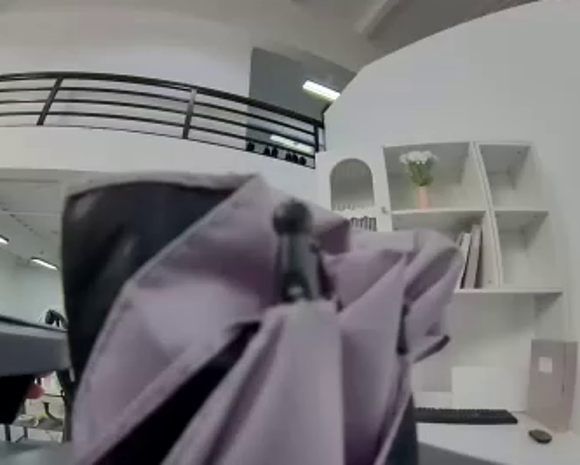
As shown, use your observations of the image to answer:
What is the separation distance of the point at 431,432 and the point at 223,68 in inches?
156.21

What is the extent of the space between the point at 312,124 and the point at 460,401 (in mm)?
3310

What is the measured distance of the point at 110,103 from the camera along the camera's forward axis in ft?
7.930

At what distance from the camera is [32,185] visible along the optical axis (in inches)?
90.87

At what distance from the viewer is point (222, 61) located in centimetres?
322.7

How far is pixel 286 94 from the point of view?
360.1 centimetres

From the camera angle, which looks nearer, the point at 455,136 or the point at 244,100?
the point at 455,136

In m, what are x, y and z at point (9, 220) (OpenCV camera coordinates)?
(-4.404, -0.478, 2.897)

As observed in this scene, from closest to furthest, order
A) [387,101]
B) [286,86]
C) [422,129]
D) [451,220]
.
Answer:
[451,220] → [422,129] → [387,101] → [286,86]

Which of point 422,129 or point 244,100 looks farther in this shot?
point 244,100

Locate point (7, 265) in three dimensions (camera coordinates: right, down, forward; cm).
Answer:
(-580.1, 33.9, 364.5)

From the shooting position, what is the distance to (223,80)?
123.69 inches

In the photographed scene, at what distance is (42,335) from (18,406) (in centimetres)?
7.2

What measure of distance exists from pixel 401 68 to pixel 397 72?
43 millimetres

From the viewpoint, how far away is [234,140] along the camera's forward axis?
2.936 m

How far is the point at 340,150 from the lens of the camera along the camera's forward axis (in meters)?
1.234

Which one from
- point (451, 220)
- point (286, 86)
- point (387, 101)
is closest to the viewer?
point (451, 220)

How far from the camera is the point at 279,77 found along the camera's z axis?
3662 millimetres

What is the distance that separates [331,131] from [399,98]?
1.140m

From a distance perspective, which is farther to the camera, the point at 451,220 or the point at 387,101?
the point at 387,101

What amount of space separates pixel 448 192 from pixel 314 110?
2890 millimetres

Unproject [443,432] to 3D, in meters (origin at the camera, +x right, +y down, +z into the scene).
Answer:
(0.578, 0.665, 0.713)

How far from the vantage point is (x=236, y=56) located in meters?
3.358
